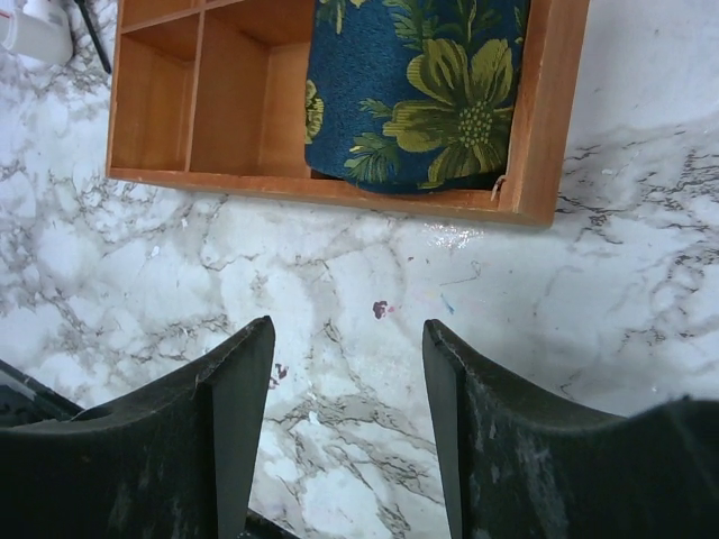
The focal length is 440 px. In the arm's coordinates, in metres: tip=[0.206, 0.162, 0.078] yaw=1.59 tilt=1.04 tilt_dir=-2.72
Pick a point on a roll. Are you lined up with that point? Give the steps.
Roll: at (412, 79)
Spot straight below the gripper: (433, 319)
Error right in the image: about 0.036 m, ignoring height (the point only appears left of the landing spot because of the viewpoint)
Error up in the image: about 0.070 m
Image right, in the arm's axes = (cos(yaw), sin(yaw)) = (cos(1.59), sin(1.59)) = (-0.019, 1.000)
Image up, in the arm's axes = (-sin(yaw), cos(yaw)) = (-1.000, -0.019)
Move = error right * image right + error up * image up = 0.036 * (-0.019, 1.000) + 0.070 * (-1.000, -0.019) = (-0.071, 0.035) m
Target = tip + move = (0.206, 0.162) + (-0.071, 0.035) = (0.135, 0.197) m
Distance to move = sqrt((-0.071)^2 + 0.035^2) = 0.079 m
Lined up (within 0.02 m)? 0.079 >= 0.02, so no
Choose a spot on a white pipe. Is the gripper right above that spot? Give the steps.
White pipe: at (38, 28)
Spot straight below the gripper: (433, 319)
Error right in the image: about -0.345 m
Error up in the image: about 0.247 m
Image right, in the arm's axes = (cos(yaw), sin(yaw)) = (cos(1.59), sin(1.59)) = (-0.019, 1.000)
Image up, in the arm's axes = (-sin(yaw), cos(yaw)) = (-1.000, -0.019)
Move = error right * image right + error up * image up = -0.345 * (-0.019, 1.000) + 0.247 * (-1.000, -0.019) = (-0.240, -0.350) m
Target = tip + move = (0.206, 0.162) + (-0.240, -0.350) = (-0.034, -0.188) m
Distance to move = sqrt((-0.240)^2 + (-0.350)^2) = 0.424 m
Lined up (within 0.02 m)? 0.424 >= 0.02, so no
